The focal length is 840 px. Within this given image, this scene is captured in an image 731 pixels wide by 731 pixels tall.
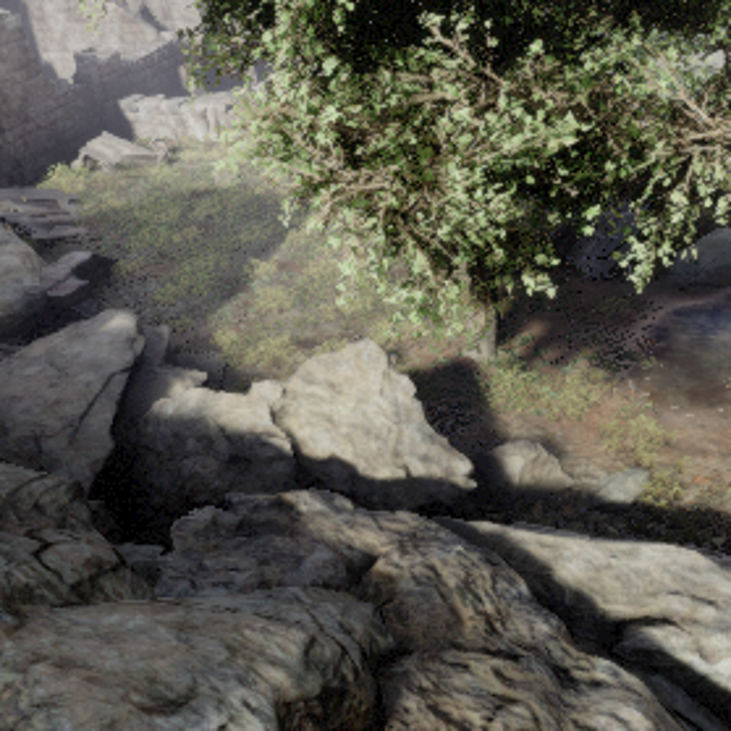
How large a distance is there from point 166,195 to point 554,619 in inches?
875

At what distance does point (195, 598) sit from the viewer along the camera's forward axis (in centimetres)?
579

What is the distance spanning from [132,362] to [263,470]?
176 inches

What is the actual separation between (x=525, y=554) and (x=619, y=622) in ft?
3.33

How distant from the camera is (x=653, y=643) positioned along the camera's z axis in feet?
24.2

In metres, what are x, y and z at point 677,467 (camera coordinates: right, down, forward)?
(4.61, 1.50, 12.77)

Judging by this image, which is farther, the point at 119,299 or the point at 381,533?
the point at 119,299

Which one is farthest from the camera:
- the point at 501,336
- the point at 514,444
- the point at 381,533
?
the point at 501,336

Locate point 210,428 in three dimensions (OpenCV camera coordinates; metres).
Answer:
(-2.35, 0.93, 12.53)

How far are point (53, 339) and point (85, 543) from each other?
1085 centimetres

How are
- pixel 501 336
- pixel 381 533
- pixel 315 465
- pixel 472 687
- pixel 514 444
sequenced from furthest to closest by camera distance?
pixel 501 336 > pixel 514 444 > pixel 315 465 > pixel 381 533 > pixel 472 687

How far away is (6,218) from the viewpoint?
2481 centimetres

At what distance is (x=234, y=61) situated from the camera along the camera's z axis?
404 inches

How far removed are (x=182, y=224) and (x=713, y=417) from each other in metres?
16.7

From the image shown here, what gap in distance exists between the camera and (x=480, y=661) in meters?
6.02

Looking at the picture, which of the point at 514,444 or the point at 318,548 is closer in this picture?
the point at 318,548

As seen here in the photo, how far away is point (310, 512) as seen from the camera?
812 cm

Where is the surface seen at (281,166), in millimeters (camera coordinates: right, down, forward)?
(-810, -1889, 7835)

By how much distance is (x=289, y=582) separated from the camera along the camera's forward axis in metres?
6.80

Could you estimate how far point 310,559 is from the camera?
7.19 m

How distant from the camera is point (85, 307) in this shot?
67.8ft

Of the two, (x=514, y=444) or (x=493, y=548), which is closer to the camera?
(x=493, y=548)

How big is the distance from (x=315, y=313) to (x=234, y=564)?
487 inches
